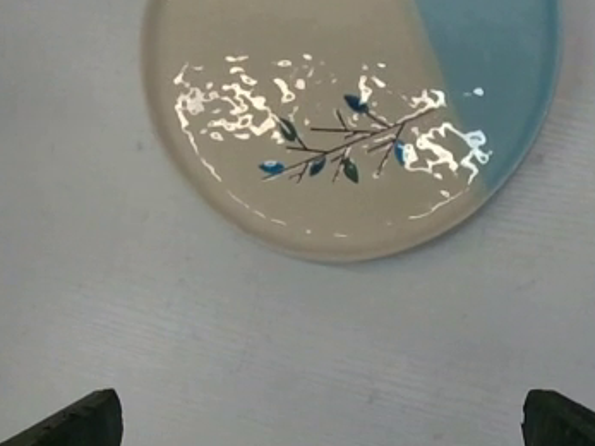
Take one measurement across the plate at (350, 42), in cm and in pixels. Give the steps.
Physical size ≈ 21.2 cm
Edge pixels: (144, 73), (556, 73)
Size in pixels = 556 - 144 = 412 px
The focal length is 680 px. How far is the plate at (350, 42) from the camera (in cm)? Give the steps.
Depth = focal length · physical size / size in pixels = 680 · 21.2 / 412 = 35.0 cm
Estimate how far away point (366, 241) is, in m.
0.339
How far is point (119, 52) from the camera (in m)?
0.370
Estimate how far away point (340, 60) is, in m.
0.340
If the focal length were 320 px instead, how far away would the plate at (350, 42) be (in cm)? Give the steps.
Depth = focal length · physical size / size in pixels = 320 · 21.2 / 412 = 16.5 cm
